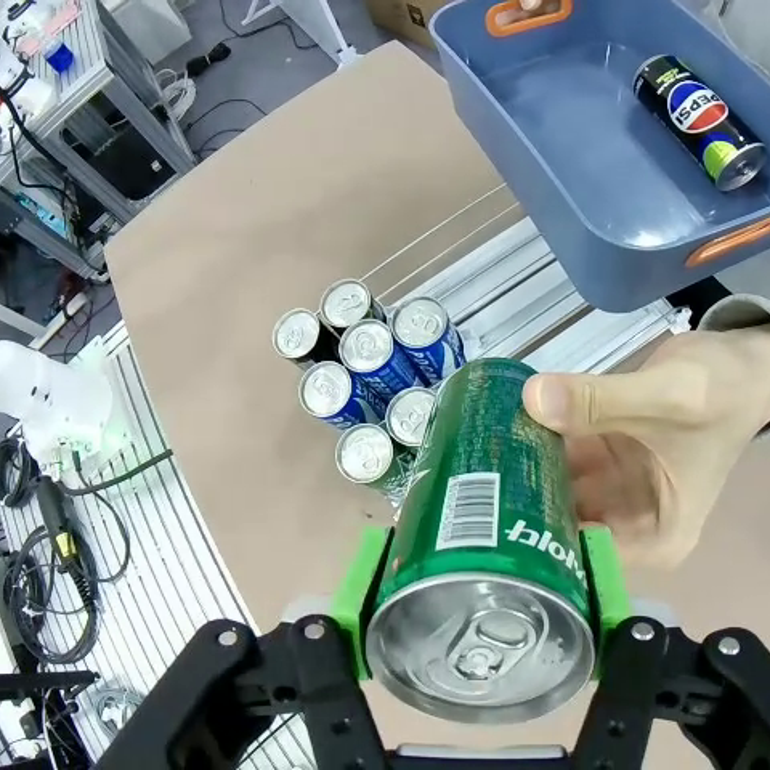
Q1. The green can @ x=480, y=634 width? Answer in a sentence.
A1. A grasp on the green can @ x=480, y=634 requires a jaw opening of about 42 mm.

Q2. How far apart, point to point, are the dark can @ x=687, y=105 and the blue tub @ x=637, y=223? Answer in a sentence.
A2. In the real scene, the dark can @ x=687, y=105 and the blue tub @ x=637, y=223 are separated by 100 mm, point to point.

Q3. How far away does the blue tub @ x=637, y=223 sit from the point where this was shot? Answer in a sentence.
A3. The blue tub @ x=637, y=223 appears at a camera distance of 404 mm.

